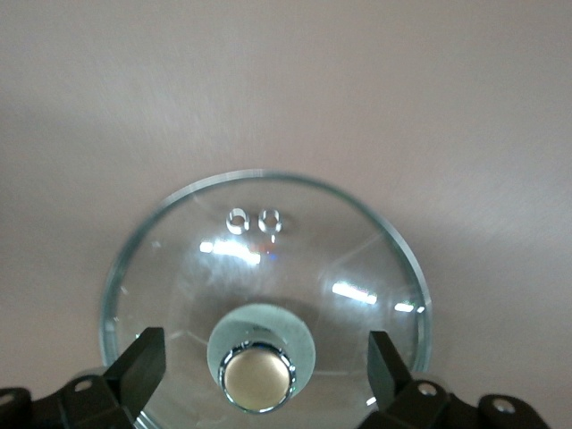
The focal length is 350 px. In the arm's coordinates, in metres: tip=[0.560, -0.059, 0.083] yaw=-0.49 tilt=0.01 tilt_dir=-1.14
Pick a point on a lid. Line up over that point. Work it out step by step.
Lid: pixel (266, 273)
Where the gripper would land: (271, 309)
Gap right in the image: about -0.005 m
Gap up in the image: about 0.016 m
Image right, in the arm's axes = (cos(yaw), sin(yaw)) = (cos(-0.49), sin(-0.49)) = (0.882, -0.471)
Image up, in the arm's axes = (-sin(yaw), cos(yaw)) = (0.471, 0.882)
Move = gap right * image right + gap up * image up = -0.005 * (0.882, -0.471) + 0.016 * (0.471, 0.882) = (0.003, 0.016) m
Goal = tip + move = (0.560, -0.059) + (0.003, 0.016) = (0.563, -0.043) m
Distance to move = sqrt(0.003^2 + 0.016^2) = 0.016 m
Lined up to begin with (within 0.02 m)? 0.016 < 0.02, so yes
